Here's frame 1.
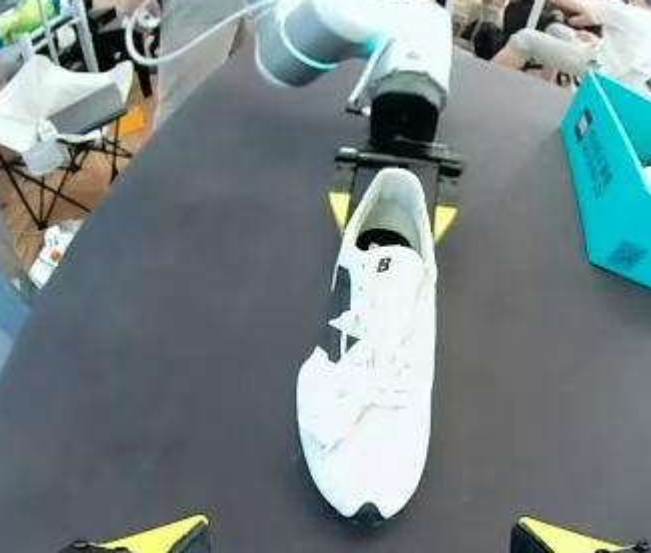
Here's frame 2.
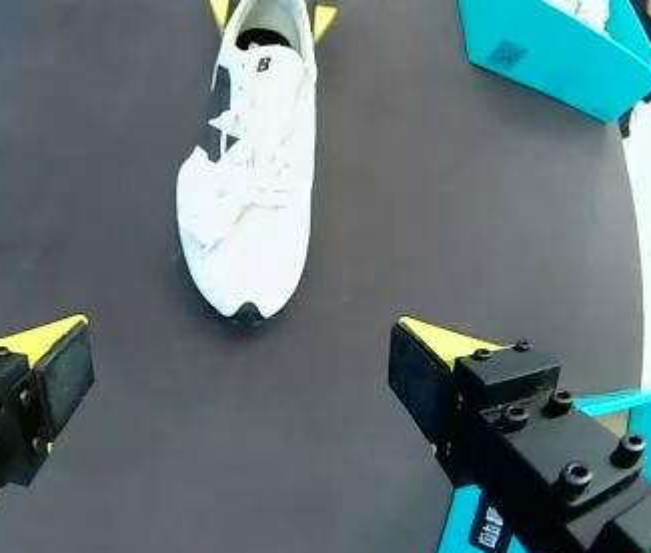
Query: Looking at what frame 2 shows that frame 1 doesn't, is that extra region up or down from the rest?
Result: down
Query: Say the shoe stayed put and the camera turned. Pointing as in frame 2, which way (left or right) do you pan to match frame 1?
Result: left
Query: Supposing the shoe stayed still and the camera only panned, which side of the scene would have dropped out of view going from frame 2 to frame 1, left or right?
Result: right
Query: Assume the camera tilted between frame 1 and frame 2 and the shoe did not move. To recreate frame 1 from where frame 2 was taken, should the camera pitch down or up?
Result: up
